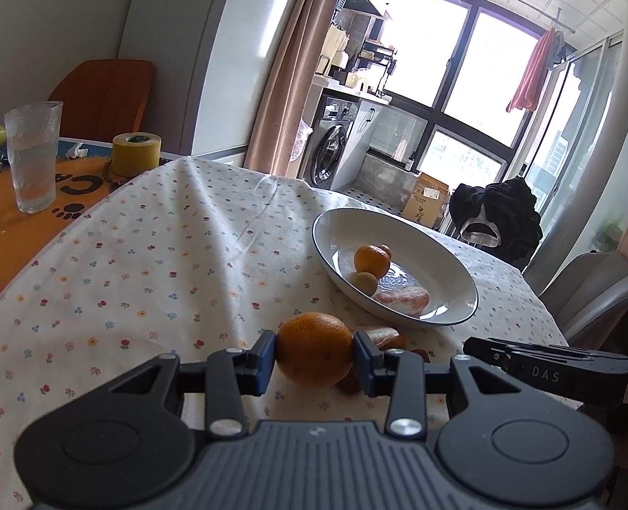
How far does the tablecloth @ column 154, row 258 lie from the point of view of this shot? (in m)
0.26 m
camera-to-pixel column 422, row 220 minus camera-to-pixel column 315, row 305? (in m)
2.19 m
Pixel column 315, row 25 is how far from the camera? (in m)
0.98 m
